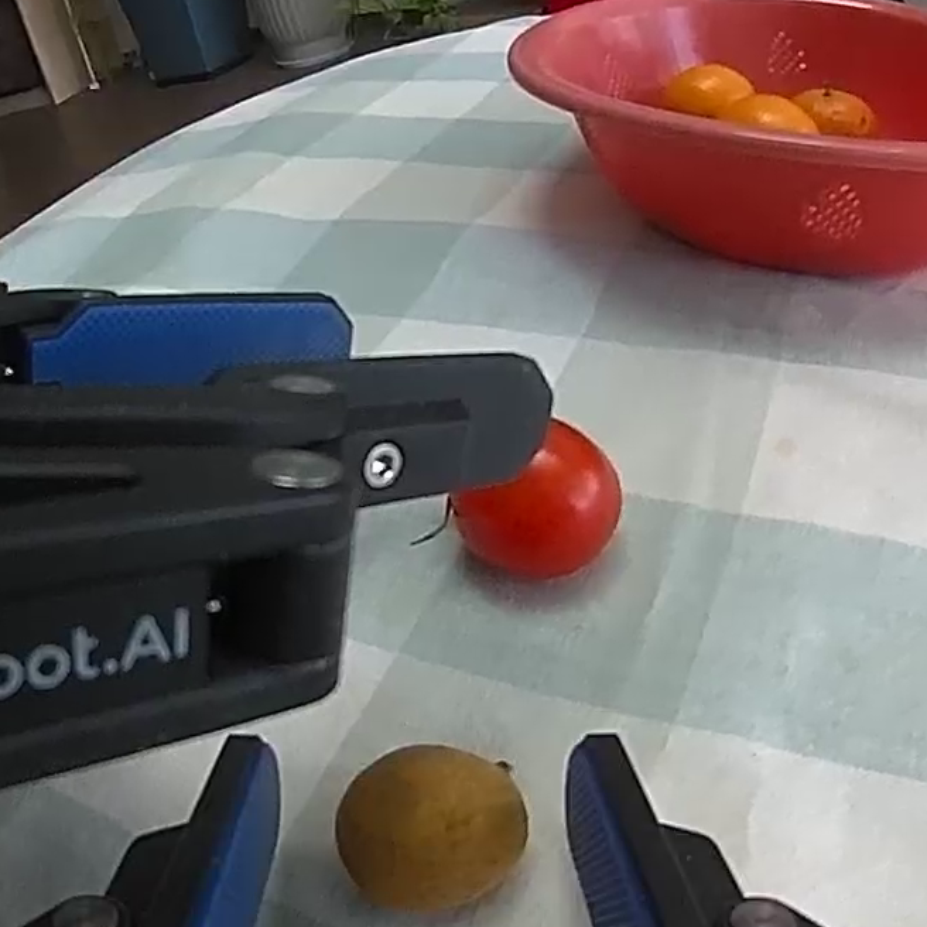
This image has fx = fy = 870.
To bring the brown-yellow fruit at (434, 817) over to the red tomato at (553, 517), does the robot need to move it down or up in the image?
=> up
Suppose the fingers open to 4.3 centimetres. Is the brown-yellow fruit at (434, 817) too wide to slip between them?
=> no
